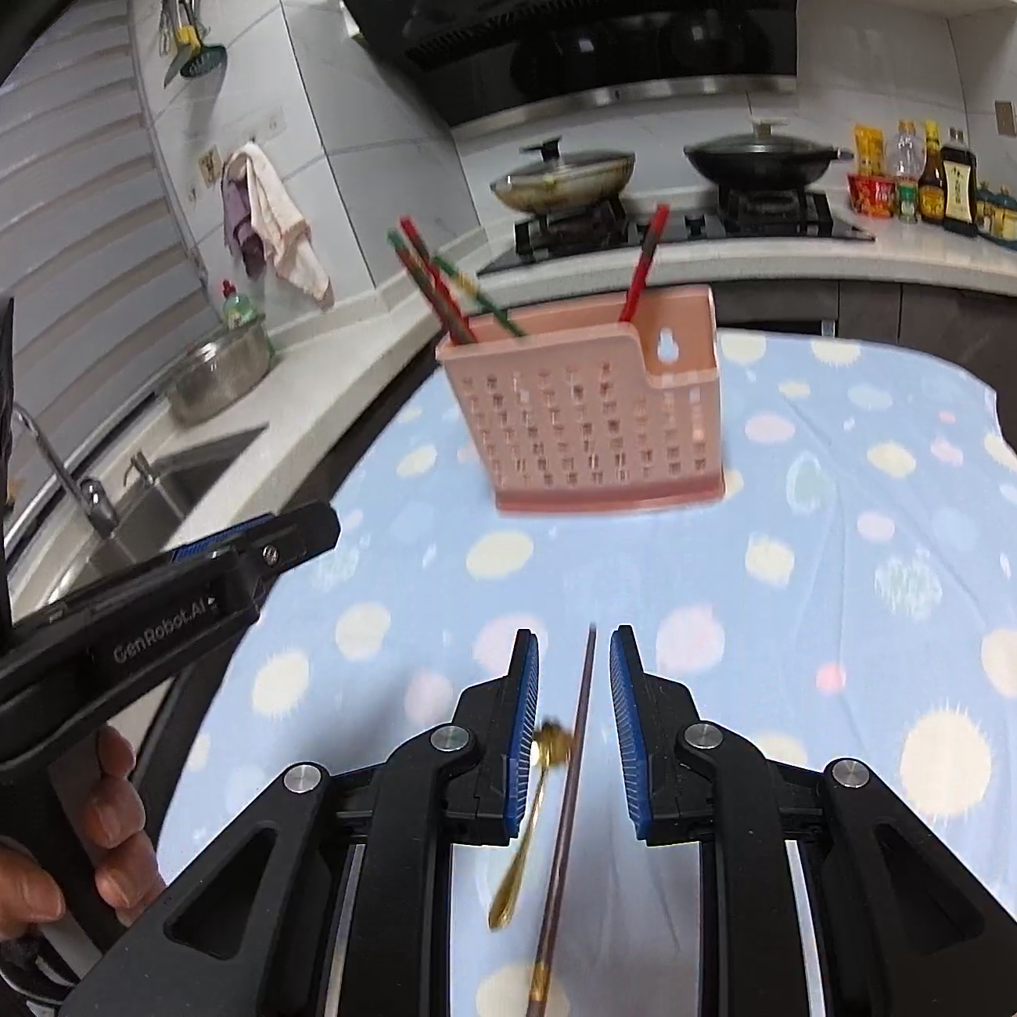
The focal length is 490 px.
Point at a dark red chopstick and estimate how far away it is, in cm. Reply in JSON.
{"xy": [663, 210], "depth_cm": 26.0}
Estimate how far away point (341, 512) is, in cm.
45.0
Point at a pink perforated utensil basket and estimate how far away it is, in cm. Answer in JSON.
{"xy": [584, 415], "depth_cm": 31.7}
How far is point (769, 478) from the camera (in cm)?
35.6
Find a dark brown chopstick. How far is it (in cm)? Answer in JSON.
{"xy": [576, 753], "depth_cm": 24.0}
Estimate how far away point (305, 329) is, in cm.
85.5
